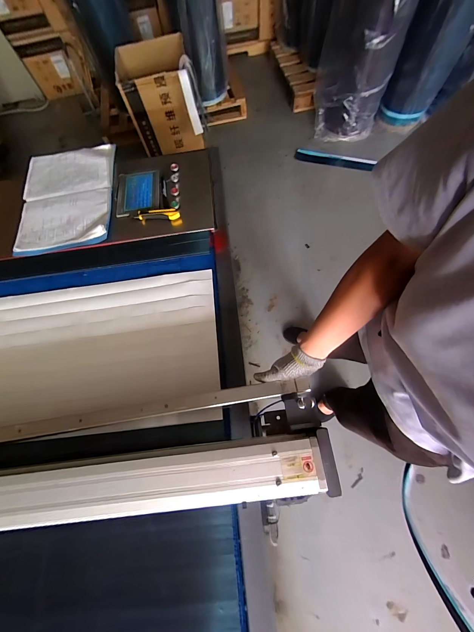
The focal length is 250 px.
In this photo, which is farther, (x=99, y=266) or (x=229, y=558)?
(x=99, y=266)

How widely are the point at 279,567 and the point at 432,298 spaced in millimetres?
1305

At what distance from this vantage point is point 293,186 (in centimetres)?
190.3

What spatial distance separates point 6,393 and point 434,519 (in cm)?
165.6

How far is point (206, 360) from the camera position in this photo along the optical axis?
637mm

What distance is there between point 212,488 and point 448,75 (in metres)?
2.513

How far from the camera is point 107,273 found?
0.755 metres

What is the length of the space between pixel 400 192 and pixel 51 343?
2.694 feet

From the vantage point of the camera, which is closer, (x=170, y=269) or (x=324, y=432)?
(x=324, y=432)

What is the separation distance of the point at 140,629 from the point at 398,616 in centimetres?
112.2

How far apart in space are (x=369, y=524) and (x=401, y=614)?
291 millimetres

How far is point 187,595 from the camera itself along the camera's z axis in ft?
1.519

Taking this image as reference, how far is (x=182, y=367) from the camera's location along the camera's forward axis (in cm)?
63.0

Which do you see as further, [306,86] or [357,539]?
[306,86]

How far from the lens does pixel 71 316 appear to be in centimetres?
71.2

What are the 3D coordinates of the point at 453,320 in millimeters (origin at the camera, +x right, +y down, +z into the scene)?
(193, 4, 226)

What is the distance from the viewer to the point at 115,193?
0.888m

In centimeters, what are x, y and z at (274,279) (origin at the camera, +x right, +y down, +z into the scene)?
(22.9, -22.4, 154.6)

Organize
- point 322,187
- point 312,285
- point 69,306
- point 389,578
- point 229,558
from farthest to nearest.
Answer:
1. point 322,187
2. point 312,285
3. point 389,578
4. point 69,306
5. point 229,558

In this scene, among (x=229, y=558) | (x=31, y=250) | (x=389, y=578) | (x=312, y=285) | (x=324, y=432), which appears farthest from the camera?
(x=312, y=285)

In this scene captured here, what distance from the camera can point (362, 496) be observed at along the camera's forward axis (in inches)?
44.25

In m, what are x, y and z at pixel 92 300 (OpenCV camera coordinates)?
(-0.415, -0.045, 0.728)

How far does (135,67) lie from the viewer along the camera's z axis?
170.3 centimetres
